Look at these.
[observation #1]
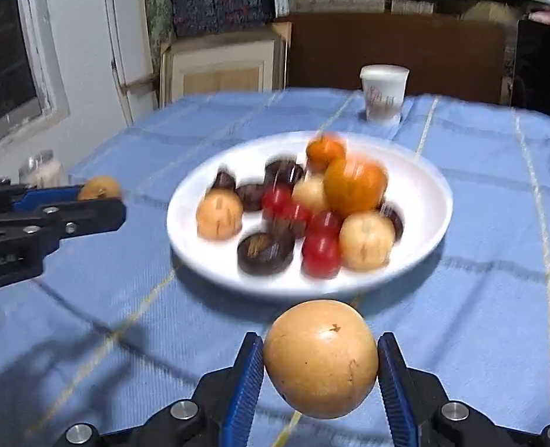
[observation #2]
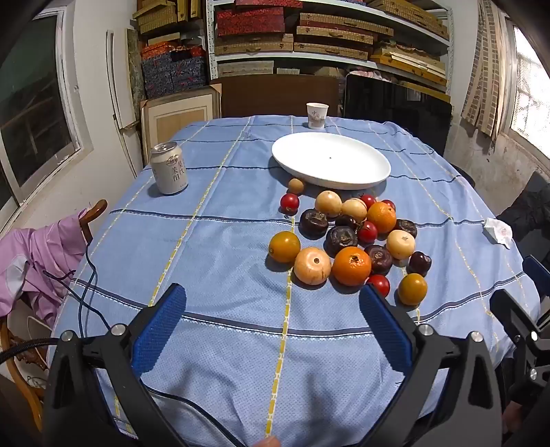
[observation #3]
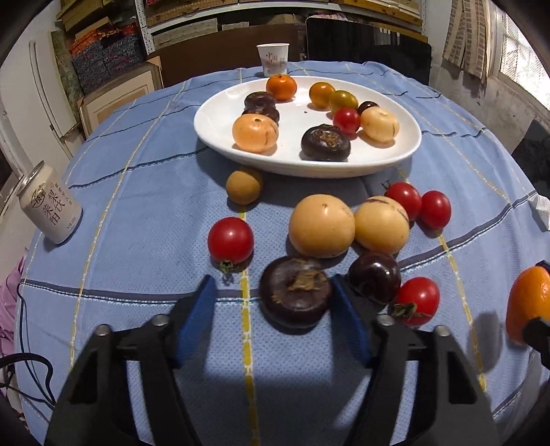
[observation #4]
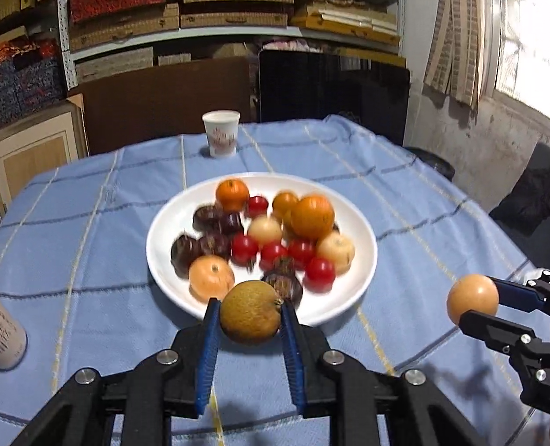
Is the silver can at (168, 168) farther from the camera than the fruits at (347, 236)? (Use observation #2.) yes
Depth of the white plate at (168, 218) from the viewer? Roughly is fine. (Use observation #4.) ~31 cm
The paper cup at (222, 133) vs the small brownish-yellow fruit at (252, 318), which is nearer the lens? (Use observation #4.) the small brownish-yellow fruit
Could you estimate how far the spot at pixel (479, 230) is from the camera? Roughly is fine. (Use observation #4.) ~36 cm
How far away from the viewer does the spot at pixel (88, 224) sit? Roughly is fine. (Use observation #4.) ~34 cm
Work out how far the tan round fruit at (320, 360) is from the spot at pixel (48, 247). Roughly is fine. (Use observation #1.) ~11 cm
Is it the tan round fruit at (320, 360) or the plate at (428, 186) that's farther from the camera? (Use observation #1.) the plate
